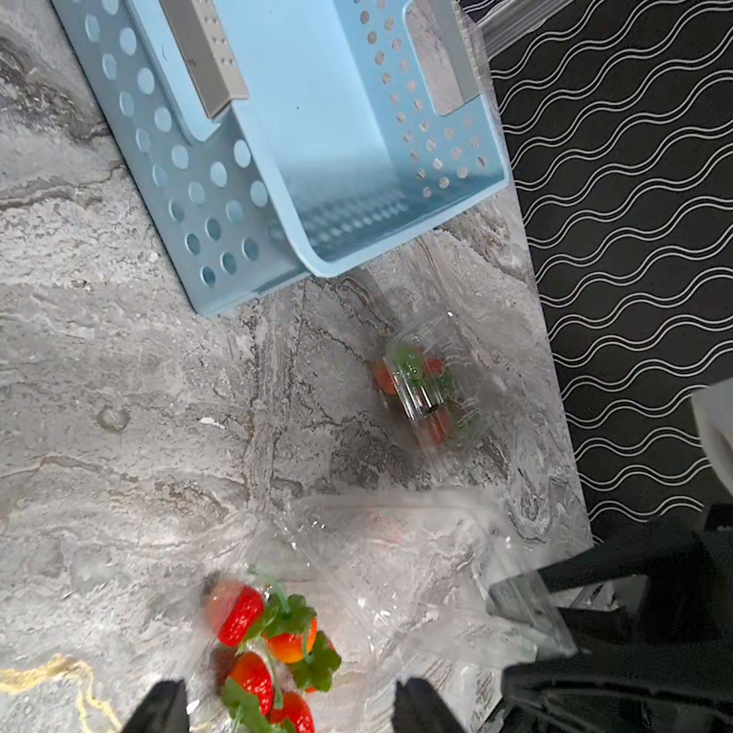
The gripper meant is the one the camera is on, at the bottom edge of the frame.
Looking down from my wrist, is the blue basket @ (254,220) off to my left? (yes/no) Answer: yes
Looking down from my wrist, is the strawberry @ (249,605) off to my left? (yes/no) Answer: yes
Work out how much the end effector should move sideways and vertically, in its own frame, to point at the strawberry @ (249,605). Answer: It's 0.9 in left and 3.3 in down in the gripper's frame.
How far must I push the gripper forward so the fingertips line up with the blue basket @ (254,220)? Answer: About 5.7 in along the axis.
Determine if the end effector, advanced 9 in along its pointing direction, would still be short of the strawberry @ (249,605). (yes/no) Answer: no
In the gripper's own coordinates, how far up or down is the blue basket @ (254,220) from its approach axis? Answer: Move the gripper 2.7 in up.
